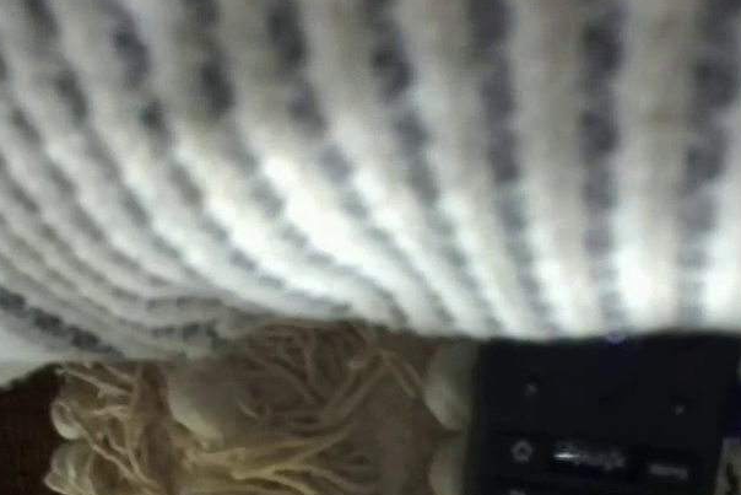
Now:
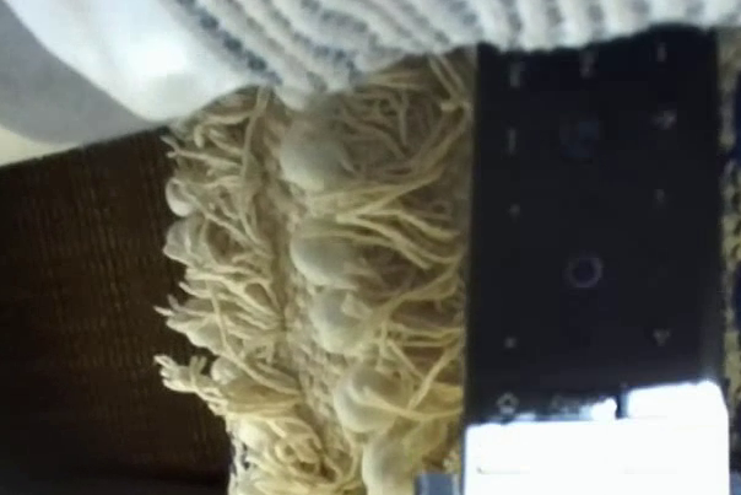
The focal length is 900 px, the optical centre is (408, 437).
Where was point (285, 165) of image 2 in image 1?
[174, 407]
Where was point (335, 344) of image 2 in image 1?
out of view
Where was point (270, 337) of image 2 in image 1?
out of view
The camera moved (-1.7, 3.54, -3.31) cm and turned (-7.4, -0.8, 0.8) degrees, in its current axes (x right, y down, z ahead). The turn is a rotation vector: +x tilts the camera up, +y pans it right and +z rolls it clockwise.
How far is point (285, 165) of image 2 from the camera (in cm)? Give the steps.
Same point in image 1: (174, 407)
Lens distortion: small
With the camera's turn undone = (174, 407) rotated by (7.4, 0.8, -0.8) degrees = (183, 293)
Parallax in y = 293 - 165 = 128 px
Pixels from centre = 293 - 437 = -144 px
Depth = (focal length * move down - pixels from centre * move ahead) / parallax = (900 * 3.54 - (-144) * (-3.31)) / 128 = (3186 - 476.64) / 128 = 2709.36 / 128 = 21.2 cm
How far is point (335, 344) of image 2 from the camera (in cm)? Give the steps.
Same point in image 1: out of view, so can't triangulate
Depth: about 22.7 cm
